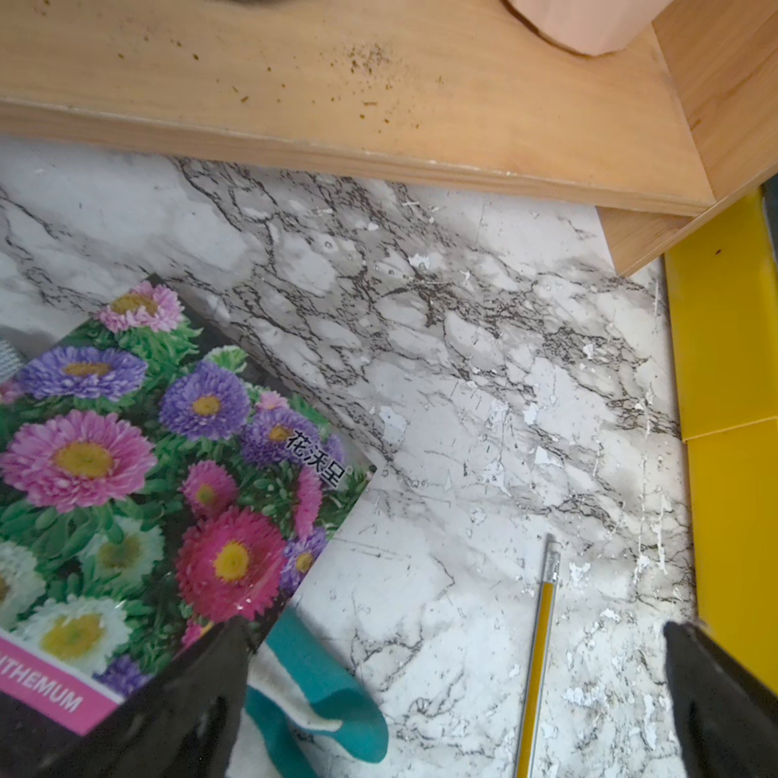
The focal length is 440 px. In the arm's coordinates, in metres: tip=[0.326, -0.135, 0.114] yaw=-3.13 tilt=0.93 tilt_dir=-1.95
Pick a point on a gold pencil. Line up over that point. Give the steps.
Gold pencil: at (540, 652)
Going straight down, the gripper lands at: (343, 613)
Offset right in the picture: about 0.095 m
Offset up in the picture: about -0.019 m
Picture right, in the arm's axes = (cos(yaw), sin(yaw)) = (cos(-3.13), sin(-3.13)) = (-1.000, -0.012)
Picture up, in the arm's axes = (-sin(yaw), cos(yaw)) = (0.012, -1.000)
Move = offset right * picture right + offset up * picture up = 0.095 * (-1.000, -0.012) + (-0.019) * (0.012, -1.000) = (-0.095, 0.018) m
Target = tip + move = (0.326, -0.135) + (-0.095, 0.018) = (0.231, -0.117) m
Distance to move = sqrt((-0.095)^2 + 0.018^2) = 0.097 m
Lined up before moving (within 0.02 m)? 0.097 >= 0.02, so no
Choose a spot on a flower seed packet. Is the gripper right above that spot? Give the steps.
Flower seed packet: at (125, 506)
Going straight down, the gripper lands at: (343, 613)
Offset right in the picture: about -0.078 m
Offset up in the picture: about 0.033 m
Picture right, in the arm's axes = (cos(yaw), sin(yaw)) = (cos(-3.13), sin(-3.13)) = (-1.000, -0.012)
Picture up, in the arm's axes = (-sin(yaw), cos(yaw)) = (0.012, -1.000)
Move = offset right * picture right + offset up * picture up = -0.078 * (-1.000, -0.012) + 0.033 * (0.012, -1.000) = (0.078, -0.032) m
Target = tip + move = (0.326, -0.135) + (0.078, -0.032) = (0.404, -0.167) m
Distance to move = sqrt(0.078^2 + (-0.032)^2) = 0.084 m
Lined up (within 0.02 m)? 0.084 >= 0.02, so no
